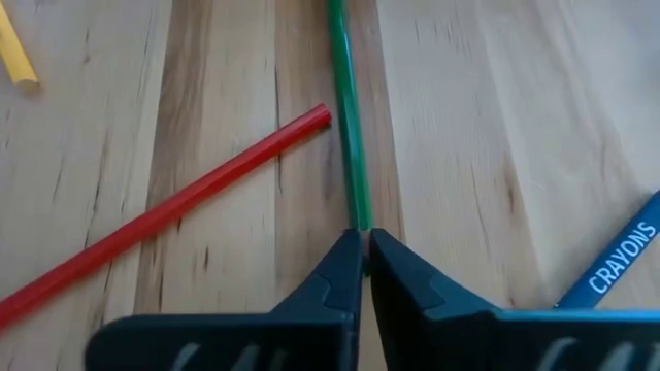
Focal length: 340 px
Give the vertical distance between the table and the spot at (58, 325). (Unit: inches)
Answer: roughly 0.0 inches
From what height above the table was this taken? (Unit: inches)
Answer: roughly 4.4 inches
